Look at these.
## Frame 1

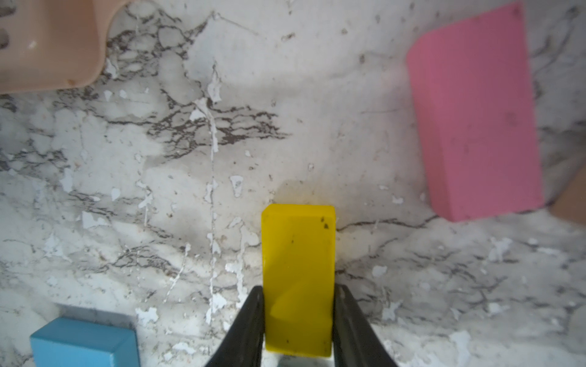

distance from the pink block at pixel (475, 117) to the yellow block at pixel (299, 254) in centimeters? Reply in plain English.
The distance of the pink block at pixel (475, 117) from the yellow block at pixel (299, 254) is about 7.5 centimeters.
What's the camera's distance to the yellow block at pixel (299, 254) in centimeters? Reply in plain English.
The depth of the yellow block at pixel (299, 254) is 8.1 centimeters.
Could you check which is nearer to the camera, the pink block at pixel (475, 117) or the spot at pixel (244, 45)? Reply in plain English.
Measured from the camera, the closer of the pink block at pixel (475, 117) and the spot at pixel (244, 45) is the pink block at pixel (475, 117).
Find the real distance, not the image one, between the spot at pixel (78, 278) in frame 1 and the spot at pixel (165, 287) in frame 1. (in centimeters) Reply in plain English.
Between the spot at pixel (78, 278) in frame 1 and the spot at pixel (165, 287) in frame 1, the distance is 5.9 centimeters.
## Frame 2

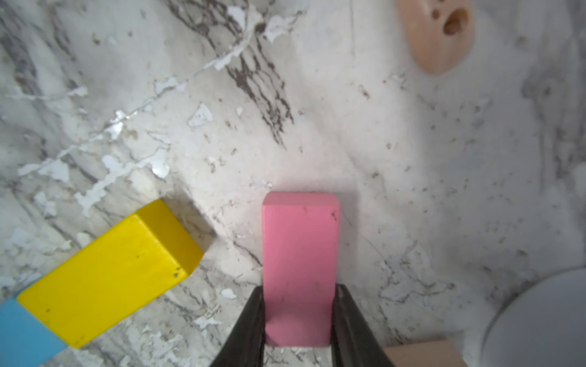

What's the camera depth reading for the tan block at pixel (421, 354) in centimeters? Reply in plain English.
The camera is separated from the tan block at pixel (421, 354) by 10.5 centimeters.
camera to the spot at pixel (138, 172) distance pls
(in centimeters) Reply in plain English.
In this image, the depth of the spot at pixel (138, 172) is roughly 8.3 centimeters.
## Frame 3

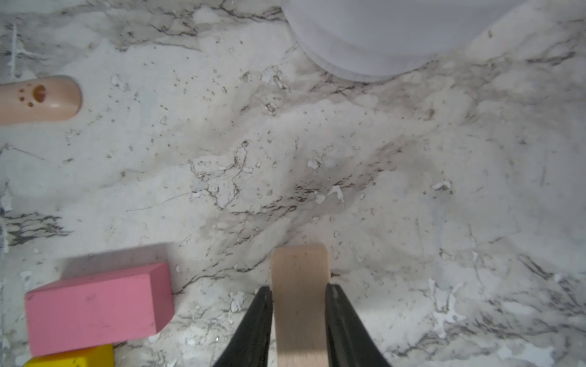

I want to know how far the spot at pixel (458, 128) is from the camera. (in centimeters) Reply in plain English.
Looking through the camera, the spot at pixel (458, 128) is about 12.2 centimeters away.
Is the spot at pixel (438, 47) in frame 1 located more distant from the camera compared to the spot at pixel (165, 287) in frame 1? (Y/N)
N
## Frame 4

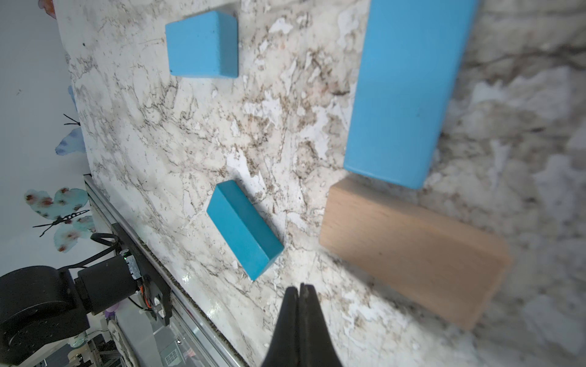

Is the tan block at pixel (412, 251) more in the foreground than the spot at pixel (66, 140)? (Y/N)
Y
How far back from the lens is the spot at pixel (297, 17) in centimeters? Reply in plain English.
The spot at pixel (297, 17) has a depth from the camera of 9.6 centimeters.
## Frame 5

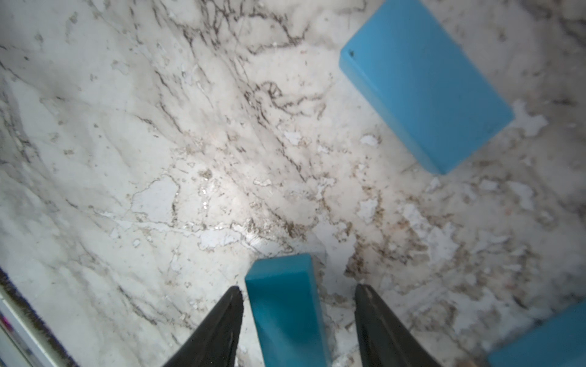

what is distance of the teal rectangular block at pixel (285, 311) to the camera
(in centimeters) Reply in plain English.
The camera sees the teal rectangular block at pixel (285, 311) at a depth of 9.0 centimeters.
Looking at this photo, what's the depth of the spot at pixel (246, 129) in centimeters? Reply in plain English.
The depth of the spot at pixel (246, 129) is 9.7 centimeters.
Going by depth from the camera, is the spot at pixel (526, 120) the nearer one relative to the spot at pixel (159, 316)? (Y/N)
Y
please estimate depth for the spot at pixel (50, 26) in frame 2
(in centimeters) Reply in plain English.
Looking through the camera, the spot at pixel (50, 26) in frame 2 is about 7.0 centimeters away.
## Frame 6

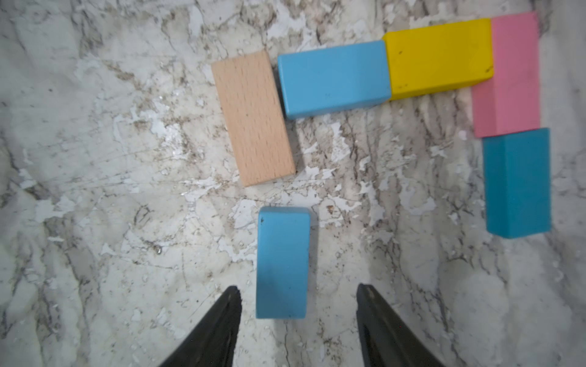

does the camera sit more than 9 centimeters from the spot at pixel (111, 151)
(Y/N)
Y
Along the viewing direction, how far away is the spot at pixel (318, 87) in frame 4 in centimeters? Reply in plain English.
The picture puts the spot at pixel (318, 87) in frame 4 at a depth of 9.7 centimeters.
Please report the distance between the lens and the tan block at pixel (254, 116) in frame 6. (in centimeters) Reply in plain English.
The z-distance from the camera to the tan block at pixel (254, 116) in frame 6 is 10.5 centimeters.
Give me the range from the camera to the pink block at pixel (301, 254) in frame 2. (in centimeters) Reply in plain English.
In camera coordinates, the pink block at pixel (301, 254) in frame 2 has a depth of 7.9 centimeters.
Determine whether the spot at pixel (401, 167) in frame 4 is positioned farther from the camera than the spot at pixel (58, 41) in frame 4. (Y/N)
N
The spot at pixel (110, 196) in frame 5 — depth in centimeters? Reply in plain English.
In camera coordinates, the spot at pixel (110, 196) in frame 5 has a depth of 11.3 centimeters.
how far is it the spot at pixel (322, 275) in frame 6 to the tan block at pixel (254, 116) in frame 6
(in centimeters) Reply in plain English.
The segment joining the spot at pixel (322, 275) in frame 6 and the tan block at pixel (254, 116) in frame 6 has a length of 9.8 centimeters.
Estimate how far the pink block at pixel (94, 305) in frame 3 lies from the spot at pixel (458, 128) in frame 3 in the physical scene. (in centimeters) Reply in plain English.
The straight-line distance between the spot at pixel (458, 128) in frame 3 and the pink block at pixel (94, 305) in frame 3 is 21.1 centimeters.
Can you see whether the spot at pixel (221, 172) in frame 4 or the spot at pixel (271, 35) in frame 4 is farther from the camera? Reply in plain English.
Given the spot at pixel (221, 172) in frame 4 and the spot at pixel (271, 35) in frame 4, the farther one from the lens is the spot at pixel (221, 172) in frame 4.
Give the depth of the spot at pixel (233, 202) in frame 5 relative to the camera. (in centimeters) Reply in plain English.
The estimated depth of the spot at pixel (233, 202) in frame 5 from the camera is 10.3 centimeters.
